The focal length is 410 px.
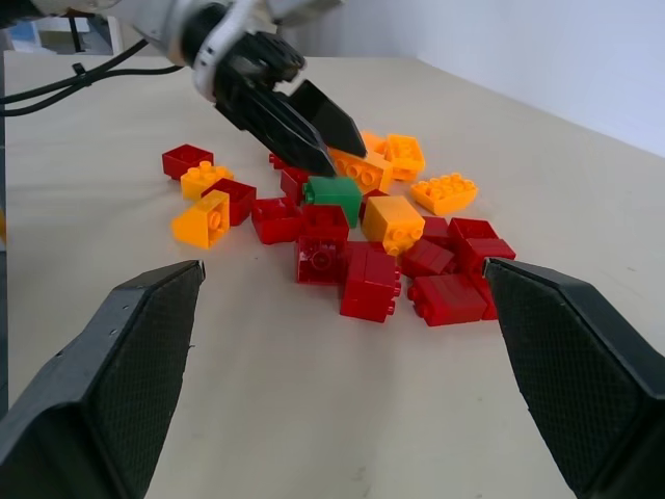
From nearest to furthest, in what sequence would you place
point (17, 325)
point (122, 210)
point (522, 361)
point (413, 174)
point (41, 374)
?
point (41, 374)
point (522, 361)
point (17, 325)
point (122, 210)
point (413, 174)

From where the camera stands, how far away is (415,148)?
41.2 cm

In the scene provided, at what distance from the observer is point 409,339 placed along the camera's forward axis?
0.790ft

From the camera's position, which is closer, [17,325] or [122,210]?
[17,325]

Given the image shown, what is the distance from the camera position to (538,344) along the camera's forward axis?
0.08 m

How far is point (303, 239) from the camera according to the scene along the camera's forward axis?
26.4 centimetres

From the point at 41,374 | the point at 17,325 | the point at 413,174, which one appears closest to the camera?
the point at 41,374

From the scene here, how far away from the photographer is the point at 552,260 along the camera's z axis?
328mm

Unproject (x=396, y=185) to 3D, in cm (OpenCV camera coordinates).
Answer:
(6.7, -5.9, 39.3)

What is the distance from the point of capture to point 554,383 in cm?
7.4

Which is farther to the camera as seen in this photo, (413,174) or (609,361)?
(413,174)

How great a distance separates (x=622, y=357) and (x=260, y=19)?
271 millimetres

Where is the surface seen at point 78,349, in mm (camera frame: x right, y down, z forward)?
(-38, 16, 62)

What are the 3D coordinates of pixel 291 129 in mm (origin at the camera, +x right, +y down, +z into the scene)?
(-22, -75, 261)

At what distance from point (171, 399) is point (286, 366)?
138 mm

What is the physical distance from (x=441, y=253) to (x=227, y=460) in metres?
0.19

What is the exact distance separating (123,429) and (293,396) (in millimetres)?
146

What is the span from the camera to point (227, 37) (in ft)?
0.81

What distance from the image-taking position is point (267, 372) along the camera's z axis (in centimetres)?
21.0

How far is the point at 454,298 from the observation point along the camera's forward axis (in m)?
0.25

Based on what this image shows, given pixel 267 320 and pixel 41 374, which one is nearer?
pixel 41 374

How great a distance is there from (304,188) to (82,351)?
268 mm

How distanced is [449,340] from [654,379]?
192mm
